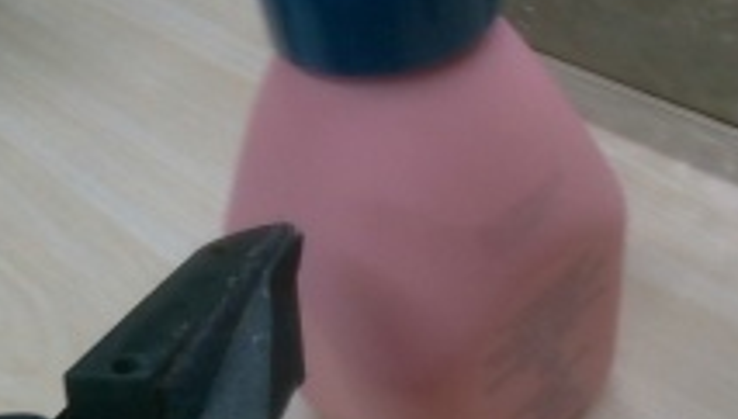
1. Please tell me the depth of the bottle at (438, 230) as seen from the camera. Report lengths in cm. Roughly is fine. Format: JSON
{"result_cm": 12}
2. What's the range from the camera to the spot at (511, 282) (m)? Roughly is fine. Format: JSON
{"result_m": 0.13}
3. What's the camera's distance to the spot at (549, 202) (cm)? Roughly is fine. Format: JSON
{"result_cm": 13}
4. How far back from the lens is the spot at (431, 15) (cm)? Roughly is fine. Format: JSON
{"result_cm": 11}
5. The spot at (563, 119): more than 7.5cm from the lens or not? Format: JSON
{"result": true}
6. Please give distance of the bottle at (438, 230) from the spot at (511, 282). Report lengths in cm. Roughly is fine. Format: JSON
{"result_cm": 2}
